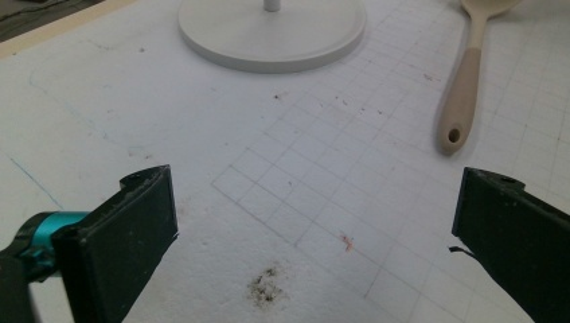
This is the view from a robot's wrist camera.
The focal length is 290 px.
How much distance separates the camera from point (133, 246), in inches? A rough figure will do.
approximately 3 inches
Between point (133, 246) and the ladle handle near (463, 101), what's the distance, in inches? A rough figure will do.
approximately 10 inches
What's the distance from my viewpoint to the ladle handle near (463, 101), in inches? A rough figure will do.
approximately 9 inches
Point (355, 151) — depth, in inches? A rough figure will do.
approximately 9 inches
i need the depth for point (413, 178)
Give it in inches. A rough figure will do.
approximately 8 inches
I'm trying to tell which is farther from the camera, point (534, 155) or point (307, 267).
point (534, 155)
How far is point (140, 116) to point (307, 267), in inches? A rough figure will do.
approximately 7 inches
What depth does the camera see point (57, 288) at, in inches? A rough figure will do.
approximately 6 inches
